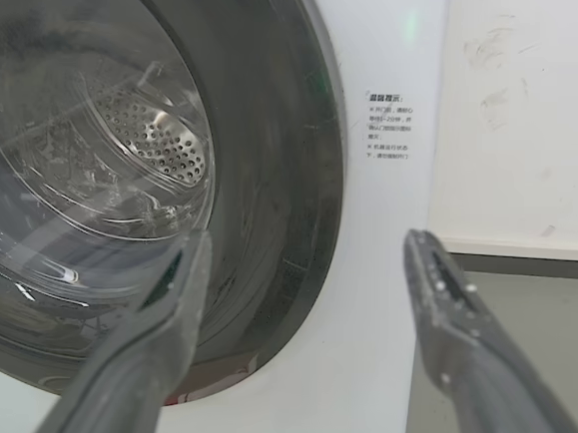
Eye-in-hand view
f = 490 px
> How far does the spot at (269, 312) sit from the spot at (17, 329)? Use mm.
276 mm.
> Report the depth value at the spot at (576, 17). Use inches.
31.5 in.
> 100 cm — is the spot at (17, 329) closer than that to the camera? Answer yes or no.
Yes.
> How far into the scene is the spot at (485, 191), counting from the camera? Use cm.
98.5 cm.
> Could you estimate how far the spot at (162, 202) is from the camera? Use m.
0.484 m.
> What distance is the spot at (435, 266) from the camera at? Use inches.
3.8 in.
